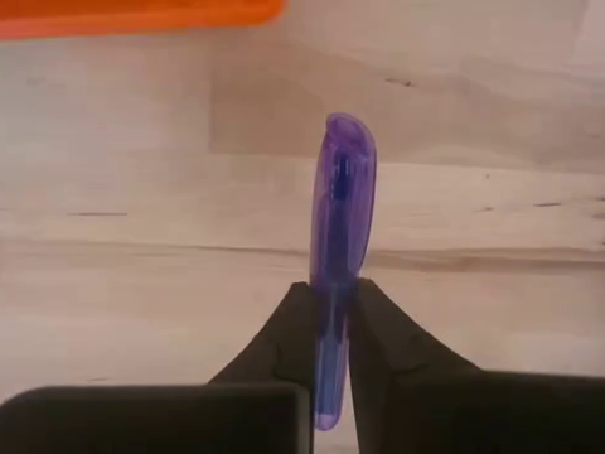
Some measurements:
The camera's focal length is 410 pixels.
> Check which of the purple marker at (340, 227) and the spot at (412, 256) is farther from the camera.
The spot at (412, 256)
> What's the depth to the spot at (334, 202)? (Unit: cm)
9.5 centimeters
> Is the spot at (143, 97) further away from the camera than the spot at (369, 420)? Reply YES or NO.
YES
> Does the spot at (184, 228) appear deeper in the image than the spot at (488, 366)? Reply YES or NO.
NO
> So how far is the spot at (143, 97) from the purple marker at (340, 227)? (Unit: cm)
12.0 centimeters
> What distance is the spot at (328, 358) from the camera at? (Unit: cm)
9.8 centimeters
